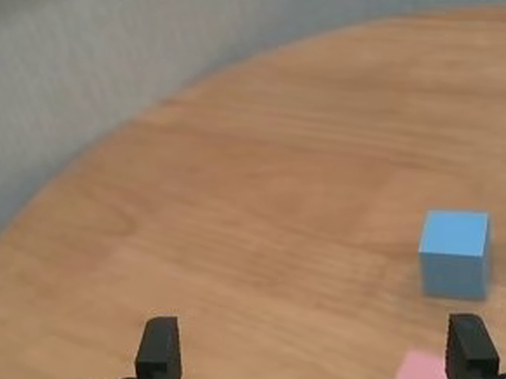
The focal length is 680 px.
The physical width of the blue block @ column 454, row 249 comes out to 3cm.
